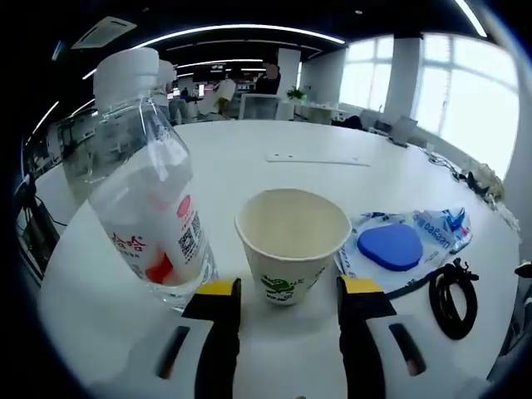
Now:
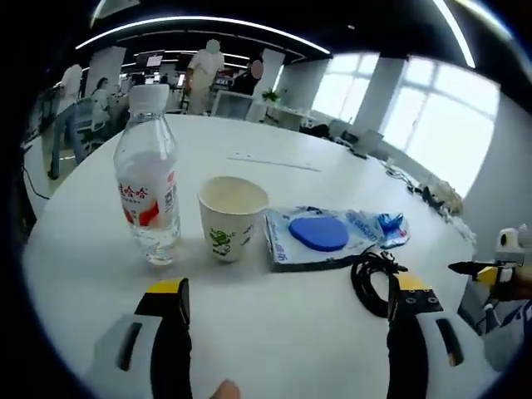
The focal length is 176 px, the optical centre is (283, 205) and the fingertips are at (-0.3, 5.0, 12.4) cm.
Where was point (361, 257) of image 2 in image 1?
[439, 271]
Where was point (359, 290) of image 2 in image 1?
[438, 312]
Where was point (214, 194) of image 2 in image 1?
[263, 220]
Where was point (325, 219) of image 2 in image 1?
[393, 226]
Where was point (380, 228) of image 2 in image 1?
[449, 230]
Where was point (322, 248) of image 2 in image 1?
[400, 267]
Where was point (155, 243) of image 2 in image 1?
[181, 299]
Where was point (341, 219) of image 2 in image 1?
[409, 223]
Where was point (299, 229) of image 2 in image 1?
[370, 244]
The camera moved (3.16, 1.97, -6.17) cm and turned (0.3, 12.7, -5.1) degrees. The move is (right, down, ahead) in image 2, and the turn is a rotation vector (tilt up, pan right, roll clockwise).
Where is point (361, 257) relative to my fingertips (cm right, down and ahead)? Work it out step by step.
Same point in image 1: (439, 271)
Lens distortion: too large to triangulate
Depth by eye: about 25.4 cm
Right of the camera: about 12.4 cm
Down from the camera: about 8.3 cm
Offset = (right, down, depth) - fingertips = (12.4, 8.3, 25.4) - (-0.3, 5.0, 12.4) = (12.7, 3.3, 13.0) cm
Would the fingertips close on that exact spot? no
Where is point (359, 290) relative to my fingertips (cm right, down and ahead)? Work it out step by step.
Same point in image 1: (438, 312)
Lens distortion: too large to triangulate
Depth by eye: about 20.4 cm
Right of the camera: about 10.4 cm
Down from the camera: about 11.6 cm
Offset = (right, down, depth) - fingertips = (10.4, 11.6, 20.4) - (-0.3, 5.0, 12.4) = (10.7, 6.6, 8.0) cm
Would the fingertips close on that exact spot? no
